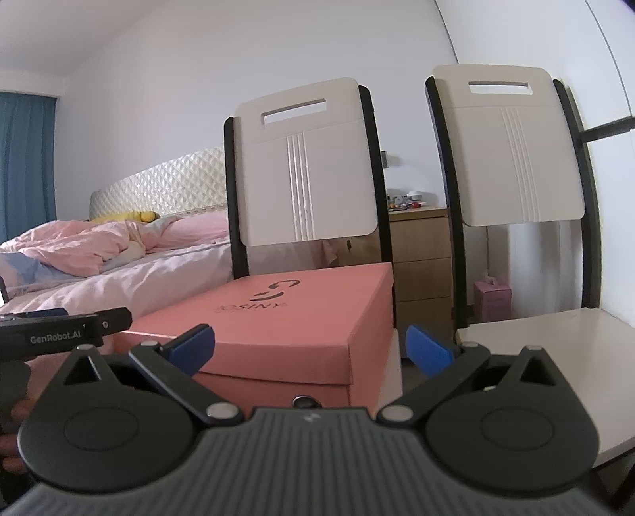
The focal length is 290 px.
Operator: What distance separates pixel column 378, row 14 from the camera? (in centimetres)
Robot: 118.9 centimetres
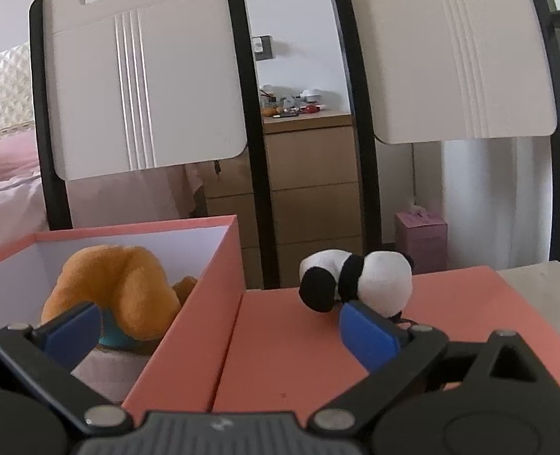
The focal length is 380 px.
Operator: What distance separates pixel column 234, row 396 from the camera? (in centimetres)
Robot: 26.9 centimetres
